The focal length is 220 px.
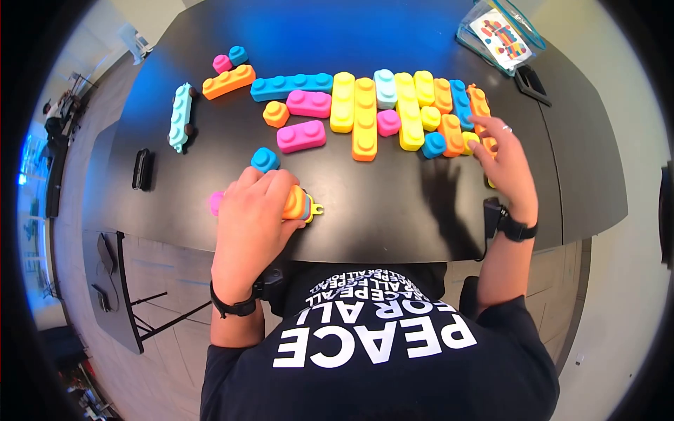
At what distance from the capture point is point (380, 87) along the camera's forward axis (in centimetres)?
38.3

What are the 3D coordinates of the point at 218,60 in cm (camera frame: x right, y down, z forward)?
(-32.9, -39.5, 37.0)

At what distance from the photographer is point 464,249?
424 mm

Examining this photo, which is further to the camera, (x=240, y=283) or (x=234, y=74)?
(x=234, y=74)

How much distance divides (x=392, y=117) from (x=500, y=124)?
20.1cm

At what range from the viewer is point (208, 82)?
0.363 metres

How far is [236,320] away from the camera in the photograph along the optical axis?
25.6cm

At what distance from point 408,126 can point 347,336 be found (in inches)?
14.31

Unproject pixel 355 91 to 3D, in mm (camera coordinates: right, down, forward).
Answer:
(16, -246, 383)

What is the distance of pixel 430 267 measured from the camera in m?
0.532

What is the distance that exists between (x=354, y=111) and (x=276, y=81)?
0.180 m

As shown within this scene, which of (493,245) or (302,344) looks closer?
(302,344)

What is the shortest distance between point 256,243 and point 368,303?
169 millimetres

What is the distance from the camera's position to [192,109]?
39.9 centimetres

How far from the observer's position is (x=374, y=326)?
228 millimetres

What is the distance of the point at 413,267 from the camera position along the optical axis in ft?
1.697

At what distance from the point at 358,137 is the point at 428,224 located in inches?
8.54

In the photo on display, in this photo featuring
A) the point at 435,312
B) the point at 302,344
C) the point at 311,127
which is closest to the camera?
the point at 302,344

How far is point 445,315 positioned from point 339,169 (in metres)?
0.306

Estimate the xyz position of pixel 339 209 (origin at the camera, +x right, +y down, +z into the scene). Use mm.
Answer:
(-15, -10, 395)

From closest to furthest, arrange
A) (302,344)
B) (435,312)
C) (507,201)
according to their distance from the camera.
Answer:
1. (302,344)
2. (435,312)
3. (507,201)

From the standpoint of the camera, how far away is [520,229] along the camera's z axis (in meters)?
0.253
